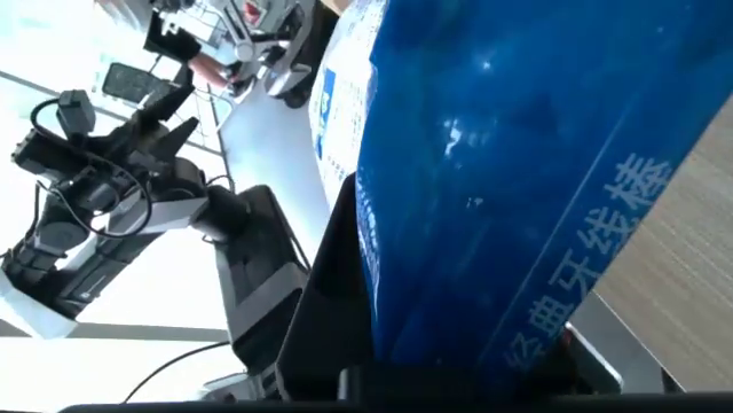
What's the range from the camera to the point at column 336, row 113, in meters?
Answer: 0.124 meters
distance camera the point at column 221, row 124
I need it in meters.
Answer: 3.417 meters
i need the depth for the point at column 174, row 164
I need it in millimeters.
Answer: 607 millimeters
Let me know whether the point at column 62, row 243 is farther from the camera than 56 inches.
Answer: no
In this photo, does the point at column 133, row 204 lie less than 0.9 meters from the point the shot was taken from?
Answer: yes
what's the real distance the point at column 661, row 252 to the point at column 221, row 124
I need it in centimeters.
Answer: 357.1 centimeters
